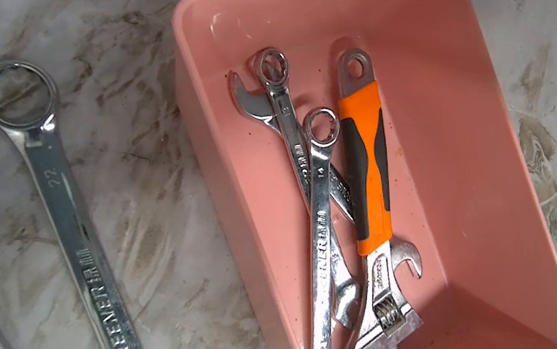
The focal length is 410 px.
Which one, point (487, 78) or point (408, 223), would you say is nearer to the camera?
point (487, 78)

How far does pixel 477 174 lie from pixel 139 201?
0.195m

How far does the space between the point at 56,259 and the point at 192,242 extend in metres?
0.067

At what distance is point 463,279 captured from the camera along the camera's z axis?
0.278 m

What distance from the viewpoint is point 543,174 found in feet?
1.124

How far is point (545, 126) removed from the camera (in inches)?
13.72

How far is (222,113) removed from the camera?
0.241 meters

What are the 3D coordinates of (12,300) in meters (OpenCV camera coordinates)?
(-0.127, 0.056, 0.203)

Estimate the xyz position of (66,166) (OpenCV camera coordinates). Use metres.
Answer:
(-0.106, -0.004, 0.212)

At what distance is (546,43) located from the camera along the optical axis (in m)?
0.359

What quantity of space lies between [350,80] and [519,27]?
7.78 inches

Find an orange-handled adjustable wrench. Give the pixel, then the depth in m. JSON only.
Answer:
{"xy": [365, 170], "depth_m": 0.251}

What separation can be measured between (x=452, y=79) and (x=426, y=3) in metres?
0.044

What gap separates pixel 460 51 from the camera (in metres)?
0.224

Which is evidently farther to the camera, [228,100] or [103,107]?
[228,100]

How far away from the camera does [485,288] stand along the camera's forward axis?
0.264 metres

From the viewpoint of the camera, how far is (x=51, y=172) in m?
0.209

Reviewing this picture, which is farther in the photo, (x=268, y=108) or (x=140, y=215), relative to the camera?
(x=268, y=108)
